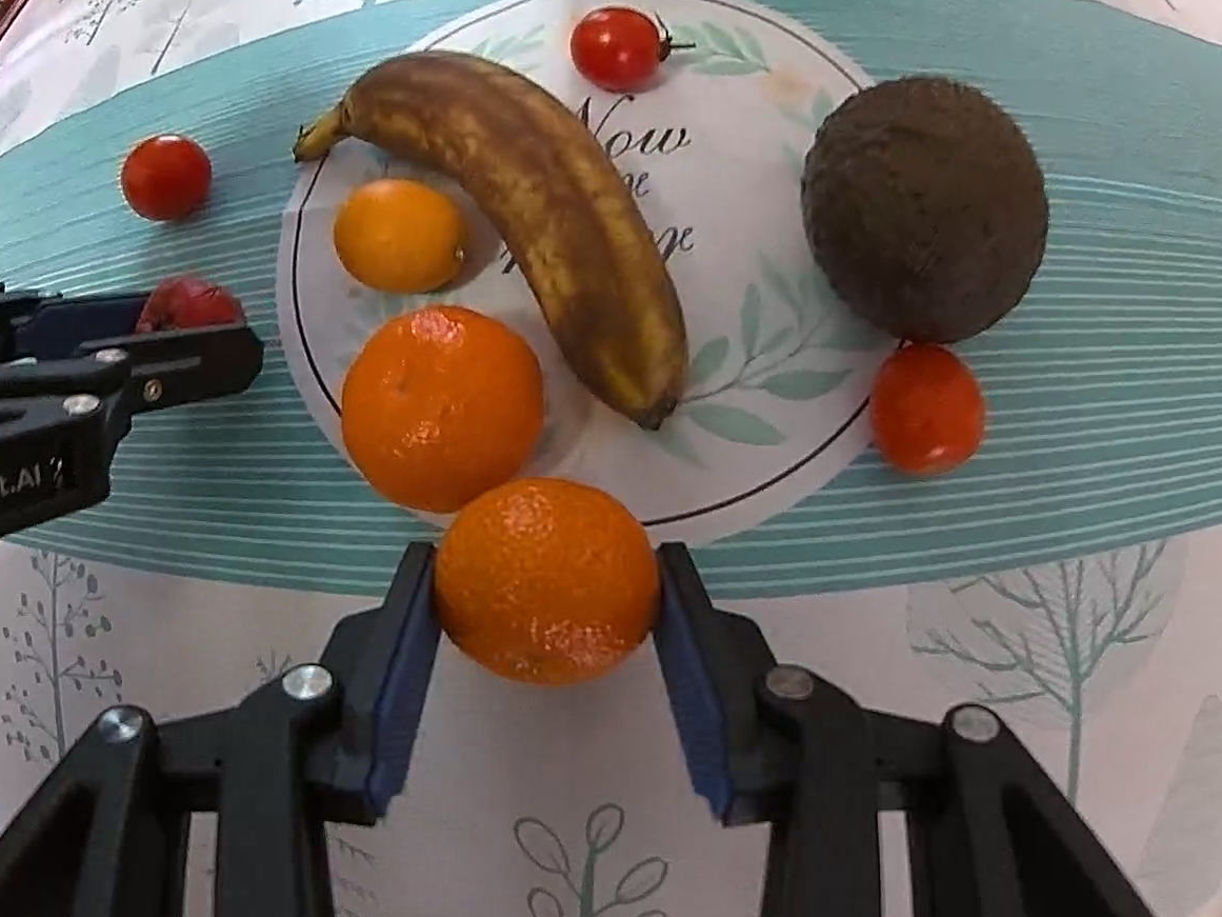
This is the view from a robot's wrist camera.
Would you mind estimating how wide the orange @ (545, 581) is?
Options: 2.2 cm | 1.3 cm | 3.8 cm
3.8 cm
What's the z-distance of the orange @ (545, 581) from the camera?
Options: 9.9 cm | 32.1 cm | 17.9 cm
9.9 cm
